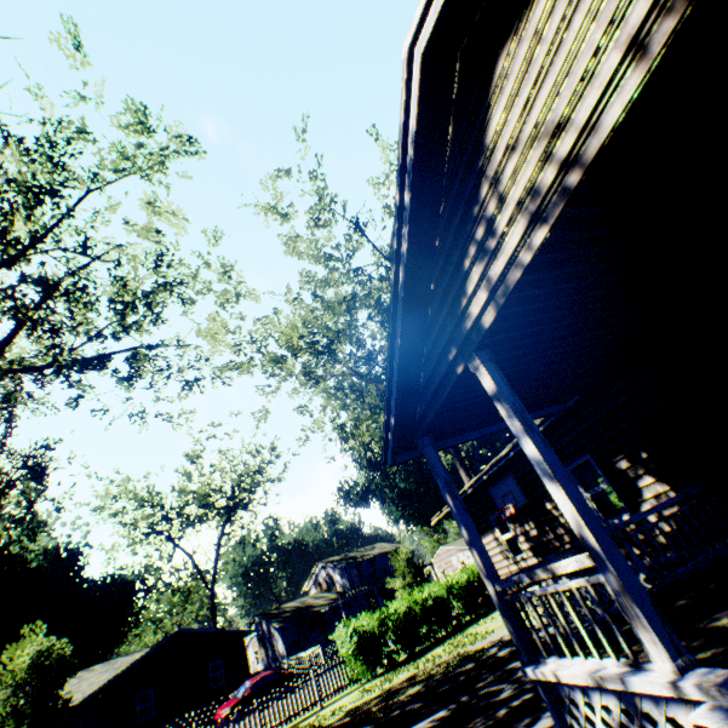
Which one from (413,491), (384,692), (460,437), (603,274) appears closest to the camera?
(603,274)

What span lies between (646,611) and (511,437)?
61584 mm

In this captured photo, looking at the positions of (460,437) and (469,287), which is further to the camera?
(460,437)

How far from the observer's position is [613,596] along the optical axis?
372cm

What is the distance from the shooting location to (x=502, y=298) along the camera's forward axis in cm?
420

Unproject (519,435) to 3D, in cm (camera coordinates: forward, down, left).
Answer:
(441, 82, -177)

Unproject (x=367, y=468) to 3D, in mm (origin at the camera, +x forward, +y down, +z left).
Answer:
(51346, 13827, -536)

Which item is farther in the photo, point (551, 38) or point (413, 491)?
point (413, 491)

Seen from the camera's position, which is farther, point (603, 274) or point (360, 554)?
point (360, 554)

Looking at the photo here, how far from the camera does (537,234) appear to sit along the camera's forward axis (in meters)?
3.59

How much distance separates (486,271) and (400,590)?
2536cm

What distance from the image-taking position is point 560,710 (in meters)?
4.91

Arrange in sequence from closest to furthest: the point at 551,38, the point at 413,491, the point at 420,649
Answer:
1. the point at 551,38
2. the point at 420,649
3. the point at 413,491

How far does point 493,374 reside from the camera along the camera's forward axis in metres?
4.73

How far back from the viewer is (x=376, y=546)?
190 ft

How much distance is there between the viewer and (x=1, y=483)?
14082 millimetres

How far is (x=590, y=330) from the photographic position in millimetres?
5669

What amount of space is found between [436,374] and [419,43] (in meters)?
3.94

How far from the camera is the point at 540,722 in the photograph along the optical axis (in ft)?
20.4

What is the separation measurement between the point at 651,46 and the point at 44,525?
6586 centimetres

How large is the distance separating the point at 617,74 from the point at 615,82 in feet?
0.16

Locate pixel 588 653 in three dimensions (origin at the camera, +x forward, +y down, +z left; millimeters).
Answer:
(4863, 3652, -2830)

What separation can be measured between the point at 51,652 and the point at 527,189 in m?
32.1
